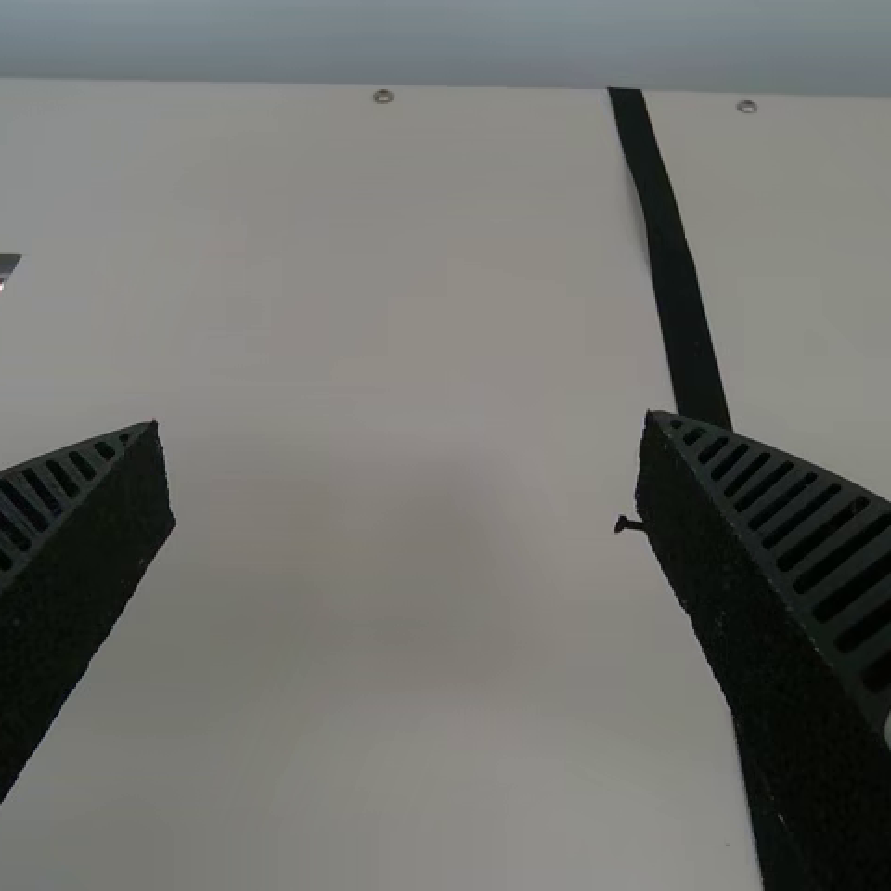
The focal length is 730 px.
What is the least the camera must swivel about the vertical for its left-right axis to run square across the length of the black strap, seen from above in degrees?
1
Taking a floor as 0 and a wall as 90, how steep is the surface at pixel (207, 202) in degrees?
0
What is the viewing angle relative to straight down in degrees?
36
